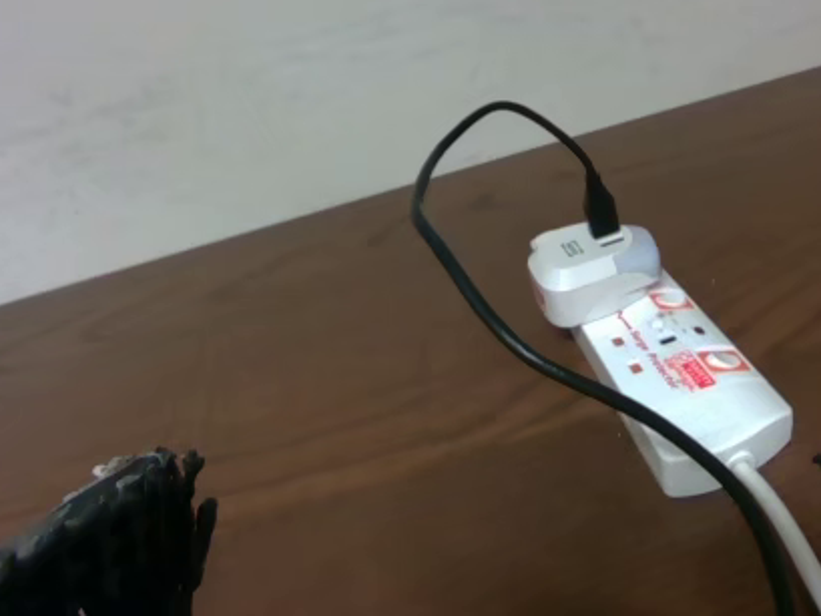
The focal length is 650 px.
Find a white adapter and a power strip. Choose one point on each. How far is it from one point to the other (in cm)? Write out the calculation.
White adapter: pixel (591, 273), depth ~ 33.7 cm
Power strip: pixel (663, 356), depth ~ 31.5 cm
Gap across the image ~ 5.0 cm
Depth gap = 33.7 - 31.5 = 2.2 cm
Distance = sqrt(gap across the image**2 + depth gap**2) = sqrt(5.0**2 + 2.2**2) = 5.5 cm
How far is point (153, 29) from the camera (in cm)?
51.5
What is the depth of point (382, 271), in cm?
48.2
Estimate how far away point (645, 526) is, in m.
0.27
